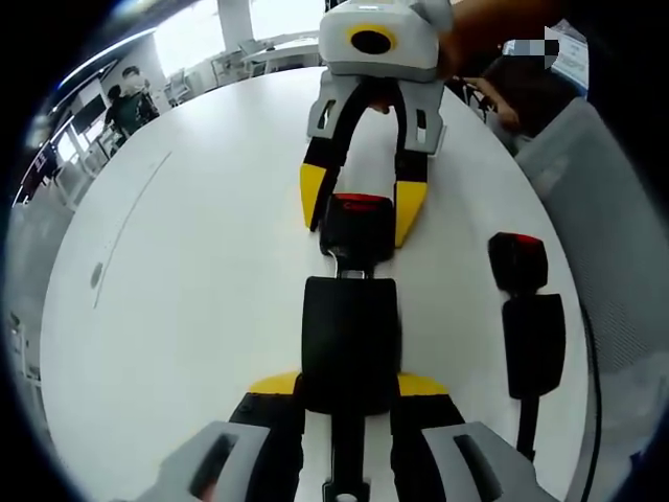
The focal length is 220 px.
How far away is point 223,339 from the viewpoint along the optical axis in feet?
0.425

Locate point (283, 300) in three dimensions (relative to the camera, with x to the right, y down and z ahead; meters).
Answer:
(-0.040, 0.023, 0.143)

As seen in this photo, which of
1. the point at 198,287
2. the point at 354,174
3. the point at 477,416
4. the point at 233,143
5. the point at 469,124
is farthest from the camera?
the point at 469,124

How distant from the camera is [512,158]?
23.3cm

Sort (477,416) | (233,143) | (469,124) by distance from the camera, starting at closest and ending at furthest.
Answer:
(477,416)
(233,143)
(469,124)

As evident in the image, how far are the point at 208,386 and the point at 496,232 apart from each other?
0.266 metres

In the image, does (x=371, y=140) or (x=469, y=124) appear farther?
(x=469, y=124)

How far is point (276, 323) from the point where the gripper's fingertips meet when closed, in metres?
0.055

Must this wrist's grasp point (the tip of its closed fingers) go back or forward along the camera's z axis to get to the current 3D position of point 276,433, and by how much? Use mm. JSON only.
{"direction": "back", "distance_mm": 59}

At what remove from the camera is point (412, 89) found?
0.119m

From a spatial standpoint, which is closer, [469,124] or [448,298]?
[448,298]

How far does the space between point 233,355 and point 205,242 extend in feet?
0.324

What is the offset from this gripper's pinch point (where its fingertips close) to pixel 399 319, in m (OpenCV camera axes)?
(0.033, -0.023, 0.022)

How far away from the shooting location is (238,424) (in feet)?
0.188

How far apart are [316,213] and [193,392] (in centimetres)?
16.2

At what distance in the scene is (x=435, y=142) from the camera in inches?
5.07

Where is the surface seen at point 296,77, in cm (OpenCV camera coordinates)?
(-11.2, -44.5, 37.6)

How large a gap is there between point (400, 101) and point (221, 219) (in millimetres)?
179

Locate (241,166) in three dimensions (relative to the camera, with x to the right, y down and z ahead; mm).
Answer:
(-109, -107, 204)

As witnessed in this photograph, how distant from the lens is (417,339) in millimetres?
132

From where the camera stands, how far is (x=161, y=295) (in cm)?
14.1

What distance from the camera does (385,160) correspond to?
0.673 feet

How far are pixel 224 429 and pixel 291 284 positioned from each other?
10.5 centimetres

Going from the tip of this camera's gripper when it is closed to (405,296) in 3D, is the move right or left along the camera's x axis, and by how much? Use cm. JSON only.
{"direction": "right", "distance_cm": 3.8}

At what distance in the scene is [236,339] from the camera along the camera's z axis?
0.427 ft

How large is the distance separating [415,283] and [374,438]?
4.23 inches
